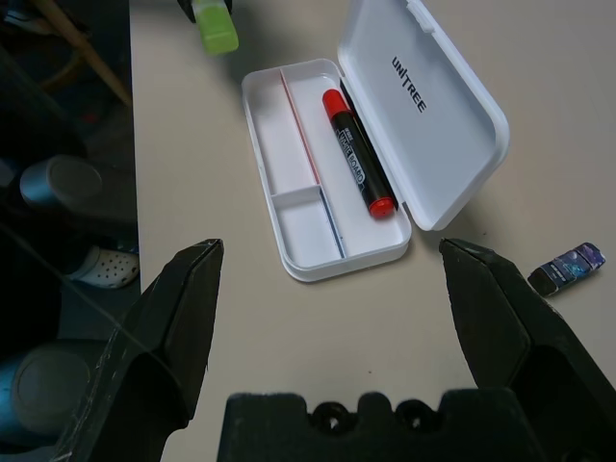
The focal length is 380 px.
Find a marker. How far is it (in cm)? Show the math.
Position in the image: (358, 160)
Opposite edges: (345, 158), (369, 148)
Size in the image = √((369 − 345)² + (158 − 148)²) = 26 px
Actual size ≈ 1.8 cm
Distance from the camera = focal length × actual size / size in the image = 380 × 1.8 / 26 = 26.3 cm
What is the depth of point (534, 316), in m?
0.080
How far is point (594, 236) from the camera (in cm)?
24.3
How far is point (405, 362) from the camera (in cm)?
21.1
